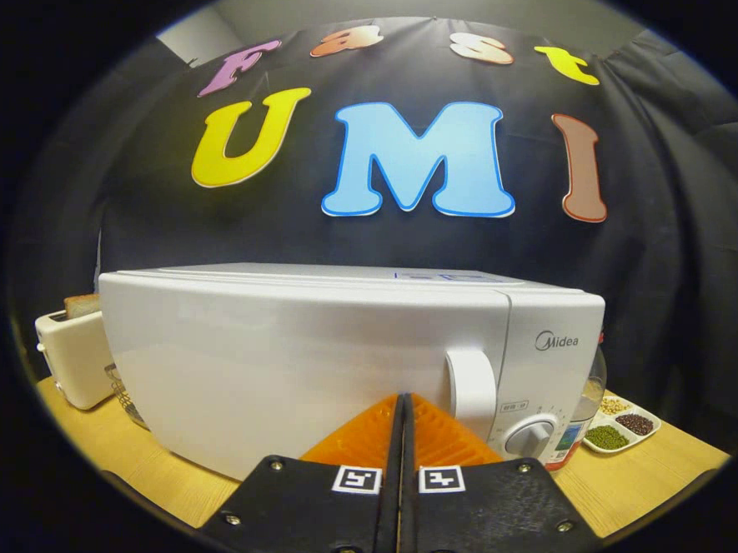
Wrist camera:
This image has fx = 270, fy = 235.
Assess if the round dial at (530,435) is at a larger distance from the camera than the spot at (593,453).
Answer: No.
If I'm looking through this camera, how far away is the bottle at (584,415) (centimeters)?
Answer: ~14 cm.
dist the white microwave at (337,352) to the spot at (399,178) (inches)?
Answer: ~16 in.
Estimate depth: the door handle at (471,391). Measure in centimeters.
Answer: ~11 cm.
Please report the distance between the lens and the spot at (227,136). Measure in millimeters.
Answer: ~502 mm.
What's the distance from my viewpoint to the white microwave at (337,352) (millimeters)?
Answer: ~131 mm.
